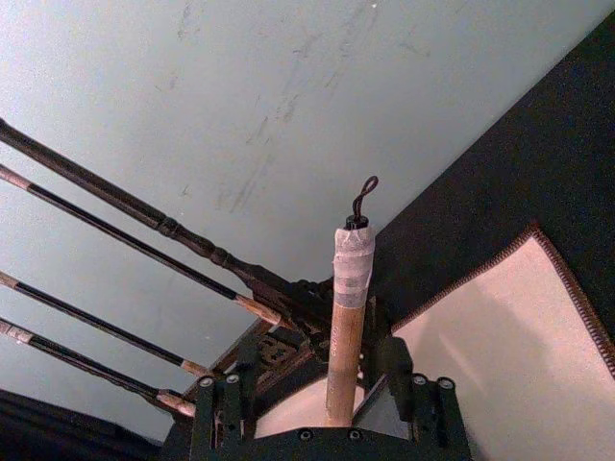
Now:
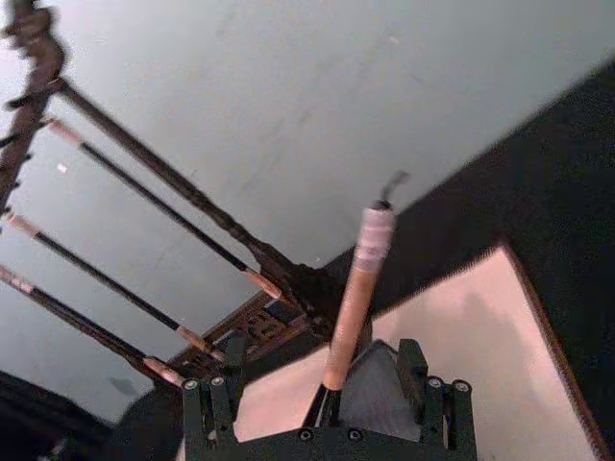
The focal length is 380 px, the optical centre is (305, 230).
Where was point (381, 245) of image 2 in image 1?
[358, 274]
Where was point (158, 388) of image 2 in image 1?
[177, 422]
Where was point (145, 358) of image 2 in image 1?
[159, 394]
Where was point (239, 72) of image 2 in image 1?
[209, 74]
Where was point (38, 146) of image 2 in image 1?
hidden
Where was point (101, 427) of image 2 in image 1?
[149, 446]
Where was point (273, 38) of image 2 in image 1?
[238, 30]
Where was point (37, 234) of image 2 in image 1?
[18, 285]
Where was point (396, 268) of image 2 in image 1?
[413, 267]
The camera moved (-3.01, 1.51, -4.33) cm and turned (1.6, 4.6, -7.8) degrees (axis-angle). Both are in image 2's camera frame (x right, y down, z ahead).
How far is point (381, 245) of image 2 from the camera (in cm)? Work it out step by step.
Same point in image 1: (358, 274)
Lens distortion: small
Without the rotation = (358, 274) rotated by (-1.6, -4.6, 7.8) degrees = (320, 289)
Parallax in x = 320 - 381 = -61 px
Pixels from centre = 320 - 305 = 15 px
Depth = (focal length * move right - pixels from centre * move ahead) / parallax = (380 * (-3.01) - 15 * (-4.33)) / (-61) = (-1143.8 - (-64.95)) / (-61) = -1078.85 / (-61) = 17.7 cm
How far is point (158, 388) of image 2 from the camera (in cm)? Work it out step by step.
Same point in image 1: (177, 422)
Lens distortion: small
Without the rotation = (177, 422) rotated by (-1.6, -4.6, 7.8) degrees = (113, 420)
Parallax in x = 113 - 158 = -45 px
Pixels from centre = 113 - 305 = -192 px
Depth = (focal length * move right - pixels from centre * move ahead) / parallax = (380 * (-3.01) - (-192) * (-4.33)) / (-45) = (-1143.8 - 831.36) / (-45) = -1975.16 / (-45) = 43.9 cm
